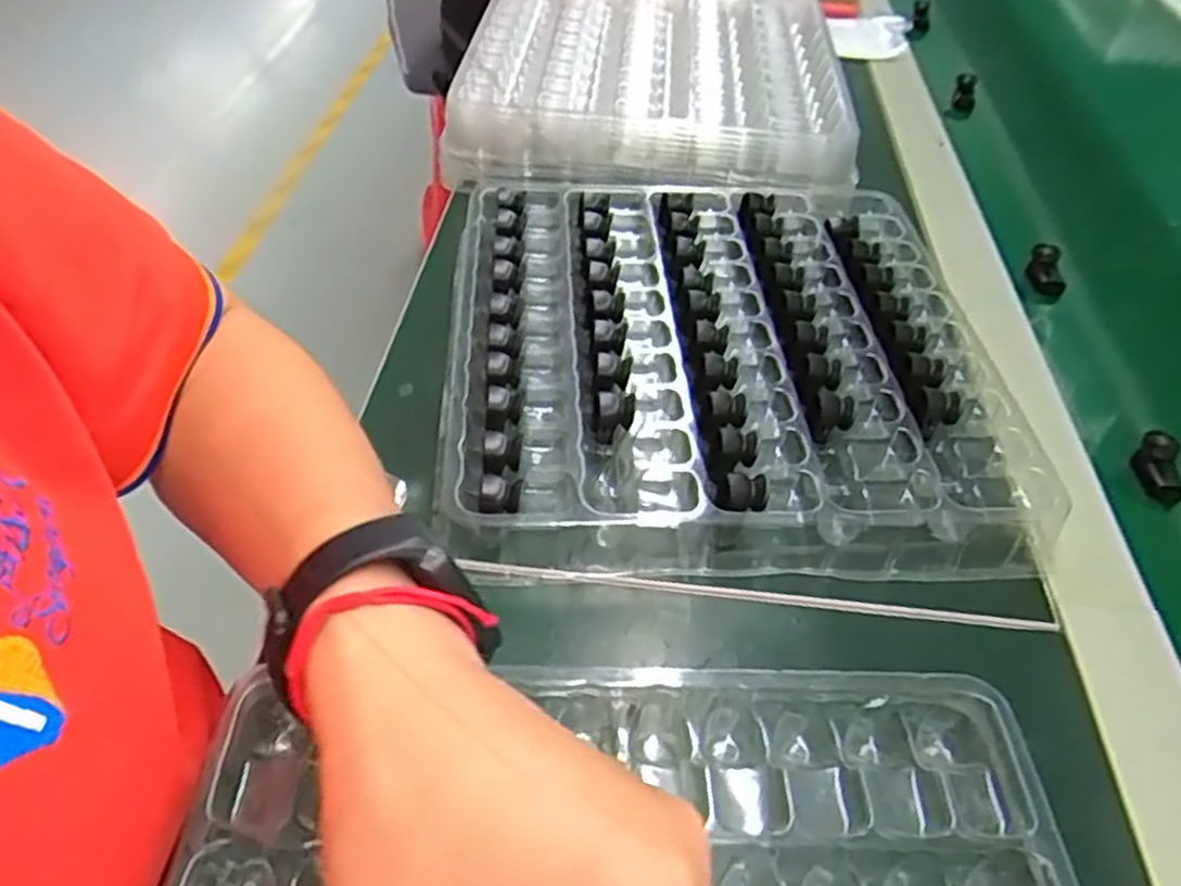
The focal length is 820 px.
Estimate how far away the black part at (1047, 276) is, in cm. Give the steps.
Endpoints: (1040, 243), (1050, 303)
Actual size ≈ 3.6 cm
Apparent size = sqrt((1050 - 1040)^2 + (303 - 243)^2) = 61 px
Distance = focal length * actual size / apparent size = 820 * 3.6 / 61 = 48.4 cm
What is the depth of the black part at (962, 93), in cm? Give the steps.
Endpoints: (970, 72), (958, 119)
Actual size ≈ 4.0 cm
Apparent size = sqrt((970 - 958)^2 + (119 - 72)^2) = 49 px
Distance = focal length * actual size / apparent size = 820 * 4.0 / 49 = 66.9 cm
